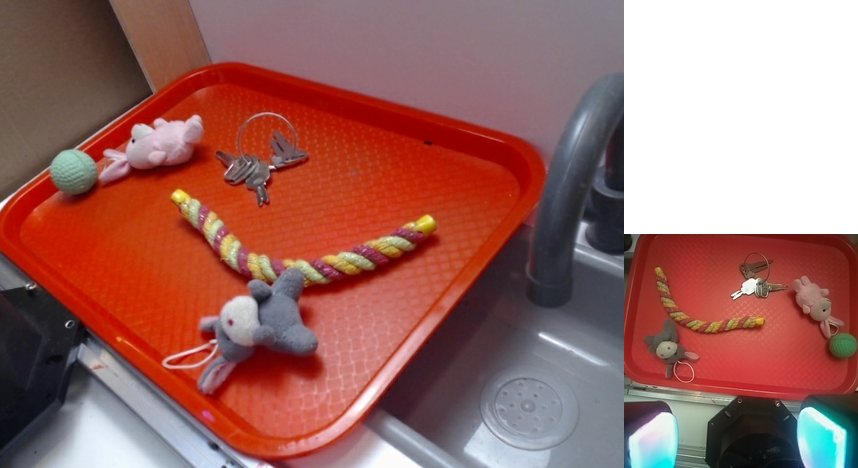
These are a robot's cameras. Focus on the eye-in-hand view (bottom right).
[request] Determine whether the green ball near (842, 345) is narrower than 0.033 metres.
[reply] No.
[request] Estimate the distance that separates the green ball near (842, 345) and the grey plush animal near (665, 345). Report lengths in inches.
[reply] 11
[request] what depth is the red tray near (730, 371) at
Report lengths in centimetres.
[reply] 28
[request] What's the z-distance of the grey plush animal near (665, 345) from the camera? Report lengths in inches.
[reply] 10
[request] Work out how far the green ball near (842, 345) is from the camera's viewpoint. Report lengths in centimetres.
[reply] 26
